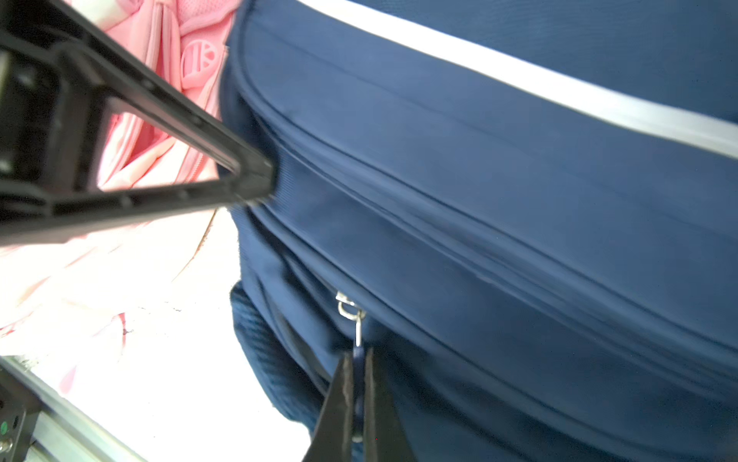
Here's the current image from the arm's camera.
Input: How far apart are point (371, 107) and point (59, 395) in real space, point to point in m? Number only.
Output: 0.372
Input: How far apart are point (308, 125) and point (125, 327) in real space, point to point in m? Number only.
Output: 0.258
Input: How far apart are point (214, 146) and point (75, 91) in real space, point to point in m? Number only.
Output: 0.036
